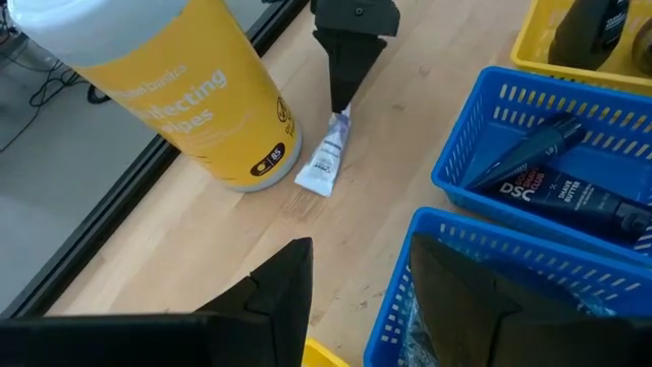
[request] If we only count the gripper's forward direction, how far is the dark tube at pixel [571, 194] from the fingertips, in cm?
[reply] Around 12.8 cm
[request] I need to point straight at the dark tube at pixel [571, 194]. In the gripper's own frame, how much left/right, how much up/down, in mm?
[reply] Right by 167 mm; down by 31 mm
